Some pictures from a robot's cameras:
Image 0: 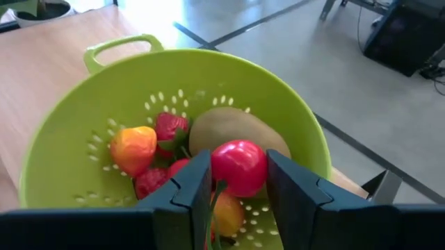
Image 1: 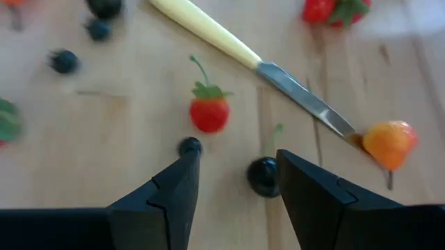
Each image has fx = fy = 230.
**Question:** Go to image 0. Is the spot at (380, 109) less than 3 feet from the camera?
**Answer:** No.

